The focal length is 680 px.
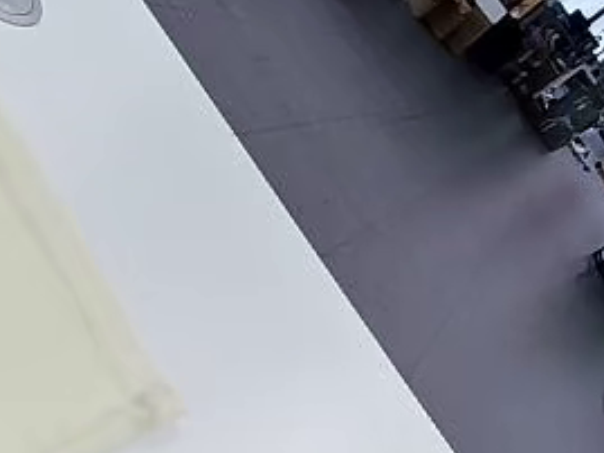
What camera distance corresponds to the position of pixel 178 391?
0.979 feet

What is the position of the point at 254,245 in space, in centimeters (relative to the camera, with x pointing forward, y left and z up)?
(42.3, 2.9, -1.2)

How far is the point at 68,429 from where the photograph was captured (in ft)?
0.80

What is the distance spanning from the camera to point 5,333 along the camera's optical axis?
0.817 ft

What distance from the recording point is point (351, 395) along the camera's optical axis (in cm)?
40.7

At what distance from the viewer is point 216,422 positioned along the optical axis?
0.997ft

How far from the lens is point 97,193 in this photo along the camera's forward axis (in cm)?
34.0

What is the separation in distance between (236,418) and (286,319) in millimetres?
95

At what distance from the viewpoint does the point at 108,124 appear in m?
0.38

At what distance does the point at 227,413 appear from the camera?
0.32 meters

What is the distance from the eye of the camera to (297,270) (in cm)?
44.5

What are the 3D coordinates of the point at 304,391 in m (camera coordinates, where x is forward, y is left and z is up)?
(0.372, -0.001, -0.092)

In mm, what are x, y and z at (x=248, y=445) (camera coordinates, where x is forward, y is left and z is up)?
(311, 26, -104)
